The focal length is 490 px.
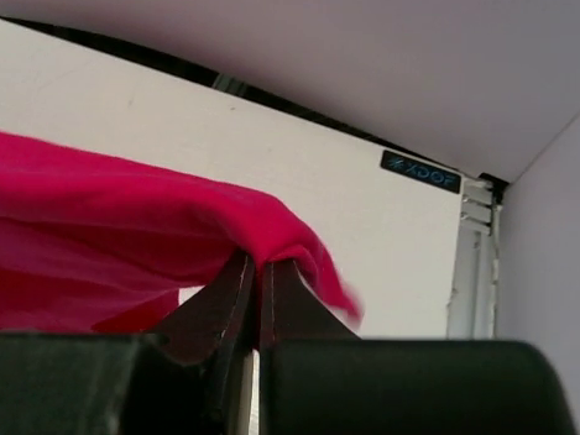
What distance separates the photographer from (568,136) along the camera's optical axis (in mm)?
548

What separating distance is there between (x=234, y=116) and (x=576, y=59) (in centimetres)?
39.8

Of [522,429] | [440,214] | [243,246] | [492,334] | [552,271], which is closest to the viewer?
[522,429]

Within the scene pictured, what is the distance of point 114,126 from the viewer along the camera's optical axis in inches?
23.64

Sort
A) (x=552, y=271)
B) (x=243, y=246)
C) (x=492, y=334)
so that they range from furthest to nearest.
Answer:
(x=492, y=334) > (x=552, y=271) > (x=243, y=246)

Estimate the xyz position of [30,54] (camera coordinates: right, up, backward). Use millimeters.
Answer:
(-352, 220, -638)

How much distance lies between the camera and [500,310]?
0.578 meters

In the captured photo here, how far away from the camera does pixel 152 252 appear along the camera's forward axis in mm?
149

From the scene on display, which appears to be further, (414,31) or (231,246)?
(414,31)

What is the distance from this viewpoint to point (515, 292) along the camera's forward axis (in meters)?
0.563

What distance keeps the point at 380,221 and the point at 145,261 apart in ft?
1.534

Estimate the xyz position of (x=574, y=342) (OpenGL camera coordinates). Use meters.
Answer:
(0.252, -0.111, -0.433)

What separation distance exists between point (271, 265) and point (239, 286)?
0.054ft

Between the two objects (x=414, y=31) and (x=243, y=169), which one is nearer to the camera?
(x=414, y=31)

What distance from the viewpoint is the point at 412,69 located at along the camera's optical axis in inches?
22.29

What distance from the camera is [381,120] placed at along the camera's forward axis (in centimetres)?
65.1

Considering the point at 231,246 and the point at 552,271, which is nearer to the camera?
the point at 231,246

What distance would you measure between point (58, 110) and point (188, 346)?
616mm

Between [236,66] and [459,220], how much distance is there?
14.31 inches

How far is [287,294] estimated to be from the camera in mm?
100

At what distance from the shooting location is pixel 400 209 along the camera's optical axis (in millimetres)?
607

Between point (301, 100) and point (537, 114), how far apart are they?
300 mm

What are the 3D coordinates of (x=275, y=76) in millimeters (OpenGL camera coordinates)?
(-20, 194, -656)
